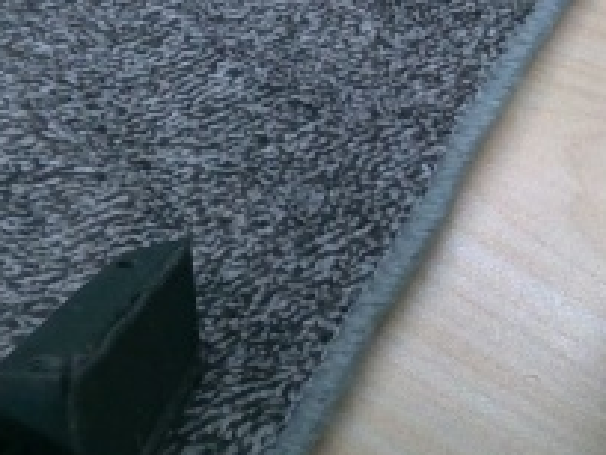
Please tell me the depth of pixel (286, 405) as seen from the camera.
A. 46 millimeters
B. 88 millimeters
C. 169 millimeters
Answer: B.
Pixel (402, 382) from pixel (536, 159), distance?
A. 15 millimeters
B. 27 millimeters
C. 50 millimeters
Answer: C.
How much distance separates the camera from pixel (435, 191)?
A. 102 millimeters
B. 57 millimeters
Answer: A.
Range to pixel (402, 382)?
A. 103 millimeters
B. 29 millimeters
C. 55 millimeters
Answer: A.
